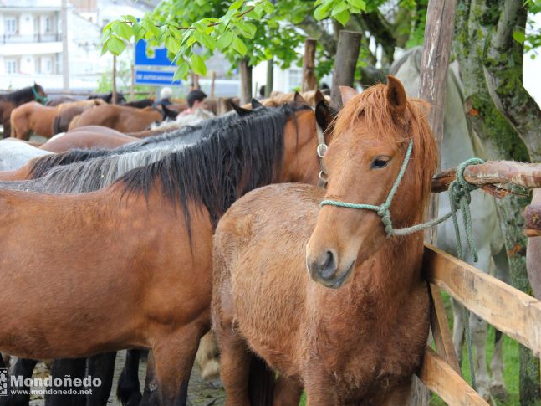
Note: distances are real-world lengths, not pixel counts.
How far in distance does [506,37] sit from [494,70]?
0.24 meters

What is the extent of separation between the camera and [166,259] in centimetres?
406

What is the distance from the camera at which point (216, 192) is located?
4.43 metres

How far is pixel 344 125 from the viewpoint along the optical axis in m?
2.86

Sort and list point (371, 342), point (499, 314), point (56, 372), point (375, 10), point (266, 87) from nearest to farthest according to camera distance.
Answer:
point (499, 314)
point (371, 342)
point (56, 372)
point (375, 10)
point (266, 87)

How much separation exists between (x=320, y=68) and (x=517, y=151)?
20.1 feet

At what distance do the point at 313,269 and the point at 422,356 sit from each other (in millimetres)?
881

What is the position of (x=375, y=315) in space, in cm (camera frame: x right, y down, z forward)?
(41, 44, 292)

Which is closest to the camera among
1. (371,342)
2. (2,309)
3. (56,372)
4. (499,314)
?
(499,314)

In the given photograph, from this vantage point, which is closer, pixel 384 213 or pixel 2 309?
pixel 384 213

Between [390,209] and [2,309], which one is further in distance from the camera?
[2,309]

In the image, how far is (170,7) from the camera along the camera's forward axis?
780 centimetres

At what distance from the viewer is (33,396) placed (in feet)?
19.4

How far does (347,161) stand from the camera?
8.96 feet

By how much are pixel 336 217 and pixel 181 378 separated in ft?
5.99

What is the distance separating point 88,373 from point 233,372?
1.32 metres

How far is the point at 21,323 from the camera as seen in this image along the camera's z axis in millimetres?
3746

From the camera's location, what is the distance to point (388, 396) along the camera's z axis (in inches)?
123

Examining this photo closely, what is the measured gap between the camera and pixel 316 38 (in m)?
10.3

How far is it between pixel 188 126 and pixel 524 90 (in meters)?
2.65

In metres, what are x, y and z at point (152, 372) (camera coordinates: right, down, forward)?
(-0.71, 1.03, 4.46)

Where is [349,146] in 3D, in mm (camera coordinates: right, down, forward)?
(296, -209, 2755)

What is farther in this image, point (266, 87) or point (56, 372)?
point (266, 87)
